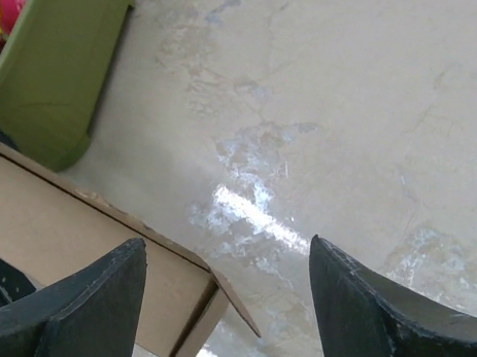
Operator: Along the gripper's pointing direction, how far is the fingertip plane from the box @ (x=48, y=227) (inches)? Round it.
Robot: The forward distance from the fingertips along the tool axis to the box @ (x=48, y=227) is 2 in.
